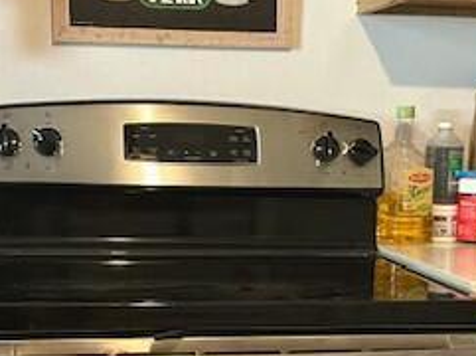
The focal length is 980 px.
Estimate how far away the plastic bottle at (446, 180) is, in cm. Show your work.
Edge pixels: (444, 121), (444, 240)
Physical size: about 23.6 cm
Size in the image = 240 - 121 = 119 px
Distance from the camera = focal length * physical size / size in the image = 980 * 23.6 / 119 = 194.4 cm
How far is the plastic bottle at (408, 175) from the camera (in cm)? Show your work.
Edge pixels: (405, 105), (405, 244)
Physical size: about 26.5 cm
Size in the image = 244 - 105 = 139 px
Distance from the camera = focal length * physical size / size in the image = 980 * 26.5 / 139 = 186.8 cm
